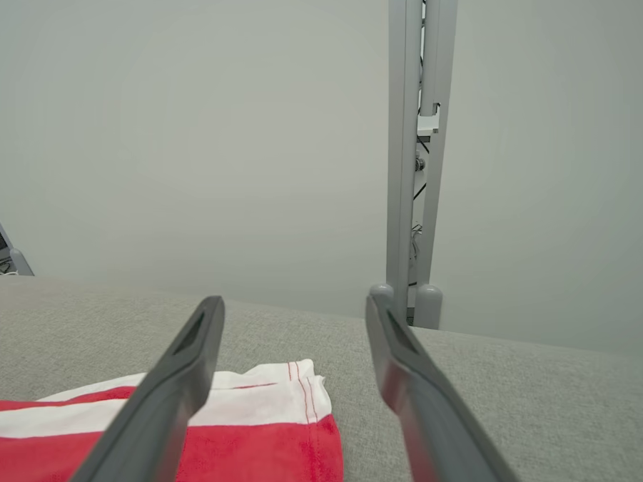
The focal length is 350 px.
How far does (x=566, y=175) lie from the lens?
0.443m

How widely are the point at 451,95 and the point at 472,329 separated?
1.135 feet

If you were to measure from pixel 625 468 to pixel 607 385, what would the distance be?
6.7cm

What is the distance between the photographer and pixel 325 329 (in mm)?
299

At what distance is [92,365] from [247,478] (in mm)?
175

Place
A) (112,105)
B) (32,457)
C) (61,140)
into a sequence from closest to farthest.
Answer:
1. (32,457)
2. (112,105)
3. (61,140)

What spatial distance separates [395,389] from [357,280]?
1.678ft

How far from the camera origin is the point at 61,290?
1.300ft

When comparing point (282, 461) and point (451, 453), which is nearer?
point (451, 453)

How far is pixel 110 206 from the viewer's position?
2.267 feet

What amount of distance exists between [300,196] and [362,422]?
40.0cm

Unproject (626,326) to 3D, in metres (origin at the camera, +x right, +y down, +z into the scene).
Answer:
(0.413, 0.116, 0.491)

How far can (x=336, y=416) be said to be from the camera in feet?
0.678

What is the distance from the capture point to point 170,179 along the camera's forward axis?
0.616 metres

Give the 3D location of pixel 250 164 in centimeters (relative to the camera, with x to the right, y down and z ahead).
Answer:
(-11.2, -12.0, 55.7)

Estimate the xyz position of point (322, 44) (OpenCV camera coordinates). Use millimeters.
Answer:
(-1, -244, 461)

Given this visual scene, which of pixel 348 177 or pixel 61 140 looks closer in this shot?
pixel 348 177

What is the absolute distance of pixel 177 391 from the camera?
2.72 inches

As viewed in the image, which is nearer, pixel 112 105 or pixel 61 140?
pixel 112 105

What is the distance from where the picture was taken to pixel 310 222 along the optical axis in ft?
1.869

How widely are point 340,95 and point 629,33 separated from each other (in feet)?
0.977

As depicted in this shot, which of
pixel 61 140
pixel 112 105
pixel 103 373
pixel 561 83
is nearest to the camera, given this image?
pixel 103 373

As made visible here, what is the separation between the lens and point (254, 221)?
601 millimetres
